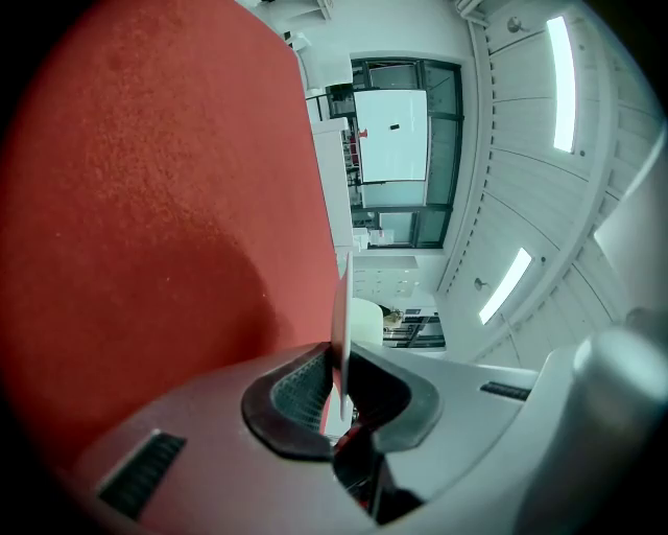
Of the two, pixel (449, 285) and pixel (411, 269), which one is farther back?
Pixel (449, 285)
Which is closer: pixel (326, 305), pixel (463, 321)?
Pixel (326, 305)
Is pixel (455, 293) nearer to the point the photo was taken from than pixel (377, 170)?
Nope
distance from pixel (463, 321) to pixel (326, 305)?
3.58 metres
